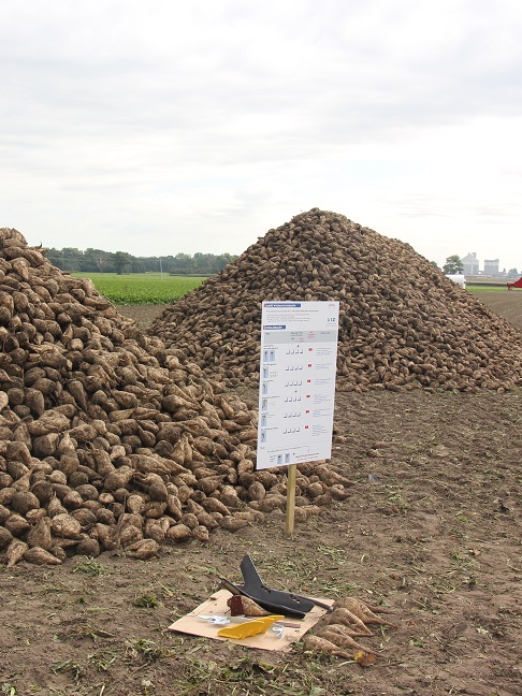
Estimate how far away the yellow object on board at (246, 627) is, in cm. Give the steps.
Opposite edges: (219, 636), (283, 617)
Actual span ≈ 32.8 cm
Apparent span = √((283 - 219)² + (636 - 617)²) = 67 px
Focal length ≈ 810 px
Depth = focal length · actual span / apparent span = 810 · 32.8 / 67 = 396.5 cm
